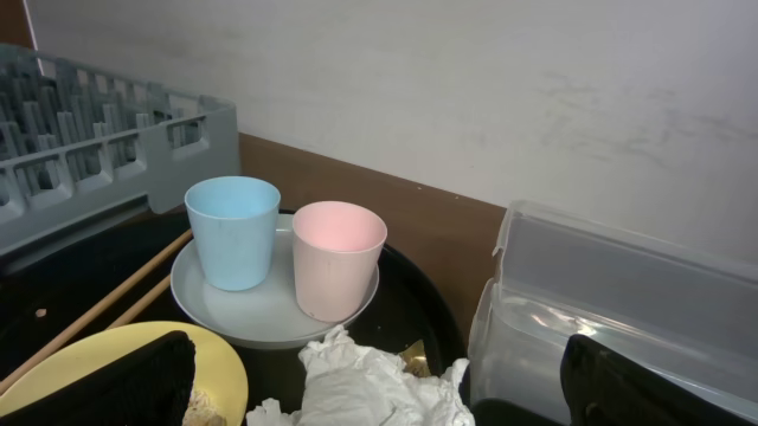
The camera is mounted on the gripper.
Query: Pulling the blue cup toward the side edge of the photo it's farthest from: right or left?
a: right
b: left
Result: a
Query: Which vertical rule-of-thirds line is the plate at [256, 315] nearer to: left or right?
a: left
b: right
Result: a
